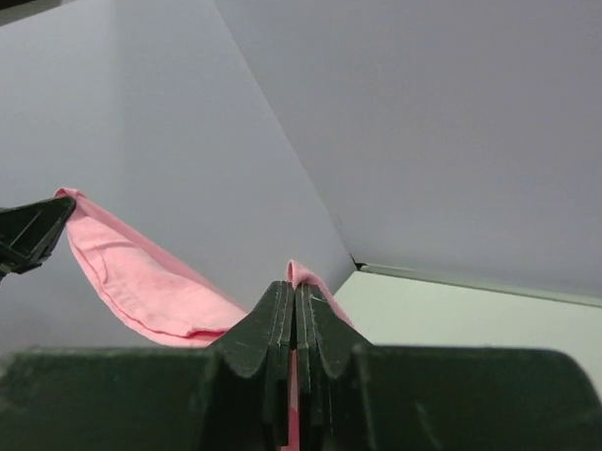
Say which is more distant from the camera: point (345, 207) or point (329, 312).
=> Point (345, 207).
Depth-wise, which is further back, point (5, 191) or point (149, 4)?
=> Point (149, 4).
Range to point (227, 18)?
=> 94.1 cm.
In the actual world, point (48, 281) is how far from point (329, 312)?
=> 80.4 cm.
Is the gap between the camera and point (37, 276) smaller than 50 cm? Answer yes or no.
=> No.
What is the distance between the camera and point (48, 281)?
=> 73.4 cm.
Distance from point (345, 207) to point (227, 18)?
=> 57.6 cm.
